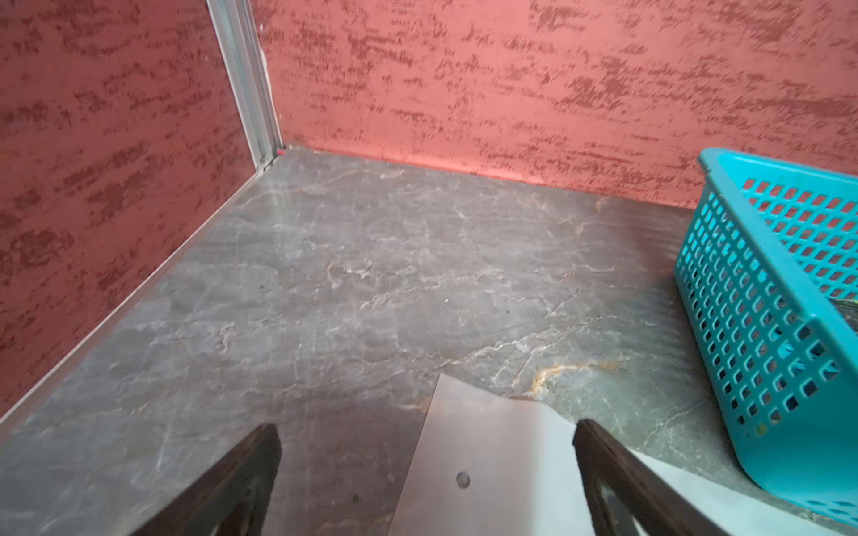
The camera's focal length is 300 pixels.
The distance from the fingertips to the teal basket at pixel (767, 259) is twenty centimetres.
